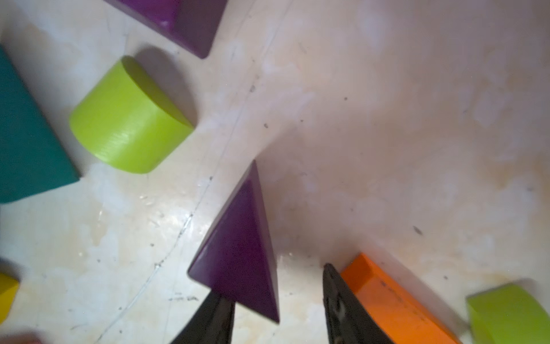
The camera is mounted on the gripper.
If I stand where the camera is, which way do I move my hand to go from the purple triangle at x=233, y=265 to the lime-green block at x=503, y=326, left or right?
Right

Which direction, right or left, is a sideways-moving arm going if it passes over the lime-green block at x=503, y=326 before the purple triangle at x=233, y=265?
Left

